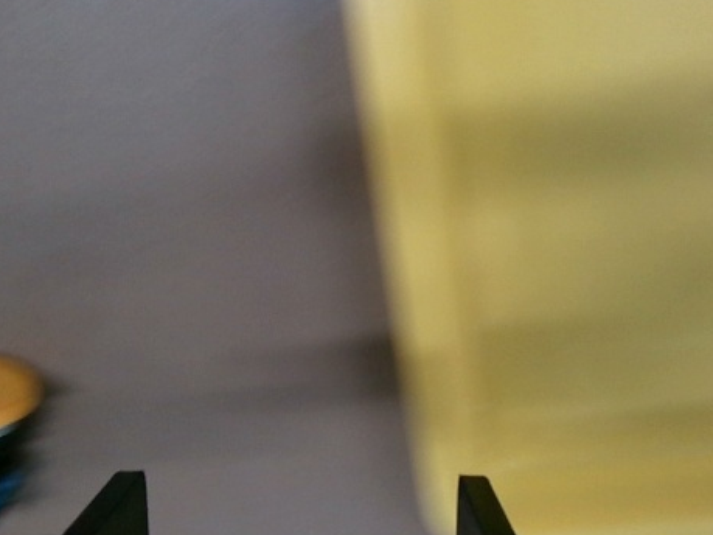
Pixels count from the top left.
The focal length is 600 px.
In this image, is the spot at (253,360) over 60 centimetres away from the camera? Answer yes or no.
no
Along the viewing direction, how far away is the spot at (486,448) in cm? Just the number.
26.0
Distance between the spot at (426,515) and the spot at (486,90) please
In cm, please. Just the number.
18.7
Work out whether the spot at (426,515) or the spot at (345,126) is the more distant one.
spot at (426,515)
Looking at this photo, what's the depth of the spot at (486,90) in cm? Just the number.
20.8
